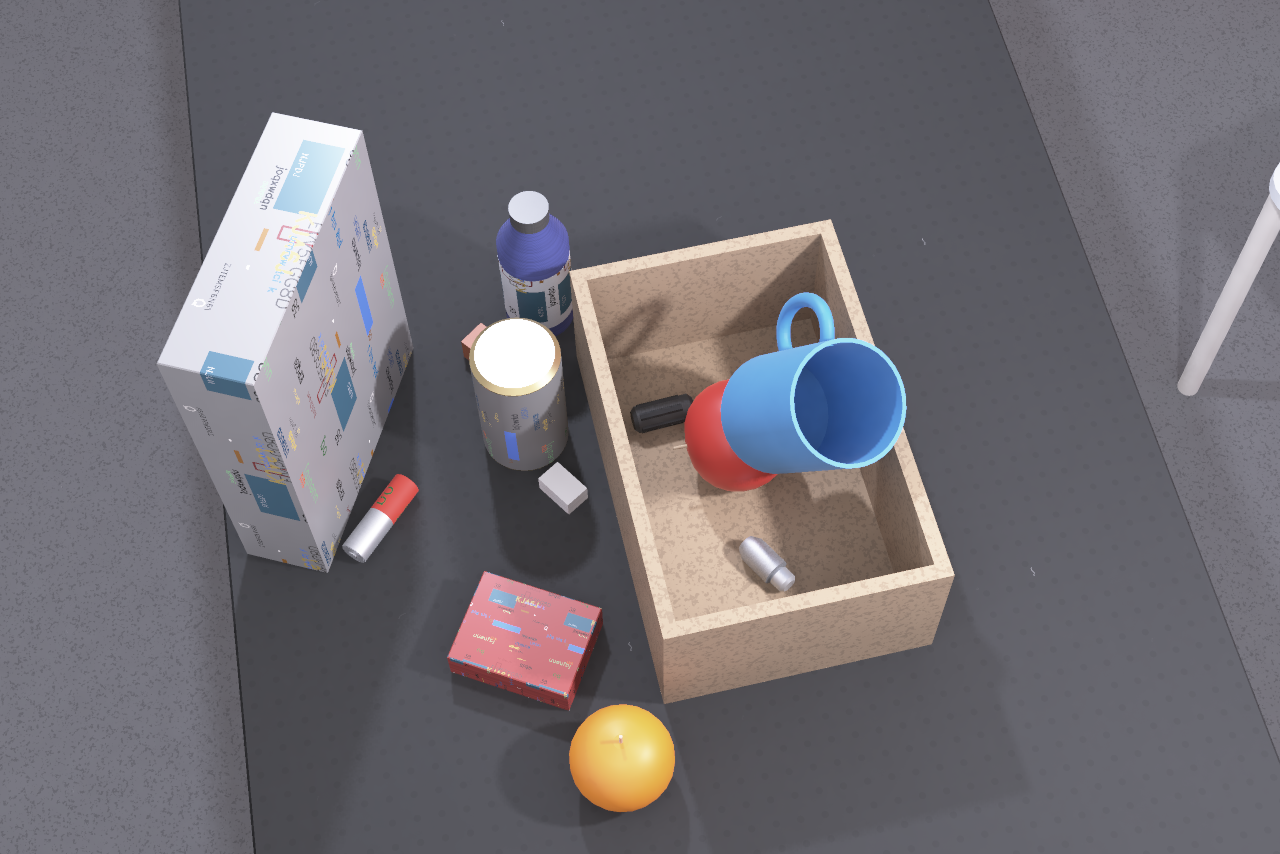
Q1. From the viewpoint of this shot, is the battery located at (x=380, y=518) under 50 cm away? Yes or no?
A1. no

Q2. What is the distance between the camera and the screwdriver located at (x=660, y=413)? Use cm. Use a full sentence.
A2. Seen from the camera, the screwdriver located at (x=660, y=413) lies at a depth of 137 cm.

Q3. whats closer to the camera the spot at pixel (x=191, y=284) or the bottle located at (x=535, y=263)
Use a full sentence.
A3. Checking the spot at pixel (x=191, y=284) against the bottle located at (x=535, y=263), the one with less depth is the bottle located at (x=535, y=263).

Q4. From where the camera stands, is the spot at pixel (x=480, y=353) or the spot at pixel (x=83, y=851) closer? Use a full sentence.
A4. Out of the spot at pixel (x=480, y=353) and the spot at pixel (x=83, y=851), closest to the camera is the spot at pixel (x=480, y=353).

